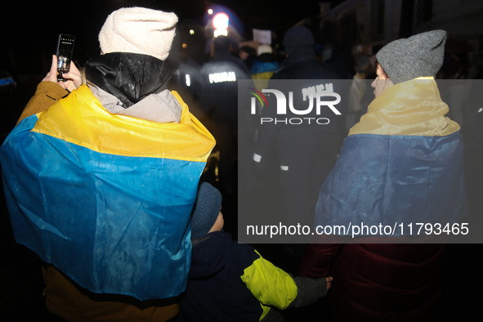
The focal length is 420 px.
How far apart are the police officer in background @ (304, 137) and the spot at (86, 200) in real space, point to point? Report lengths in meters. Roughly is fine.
1.6
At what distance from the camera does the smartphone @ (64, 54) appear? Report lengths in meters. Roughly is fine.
1.5
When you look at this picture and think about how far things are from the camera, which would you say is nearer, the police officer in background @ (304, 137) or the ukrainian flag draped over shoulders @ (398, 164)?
ukrainian flag draped over shoulders
